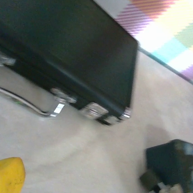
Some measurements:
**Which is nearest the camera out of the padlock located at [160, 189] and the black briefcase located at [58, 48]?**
the black briefcase

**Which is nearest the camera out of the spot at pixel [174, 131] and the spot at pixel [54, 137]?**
the spot at pixel [54, 137]

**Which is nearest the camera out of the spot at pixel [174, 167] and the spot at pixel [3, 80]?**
the spot at pixel [3, 80]

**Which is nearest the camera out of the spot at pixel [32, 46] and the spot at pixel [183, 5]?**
the spot at pixel [32, 46]

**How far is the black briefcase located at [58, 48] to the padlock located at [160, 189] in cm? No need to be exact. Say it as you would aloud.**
twenty-seven centimetres

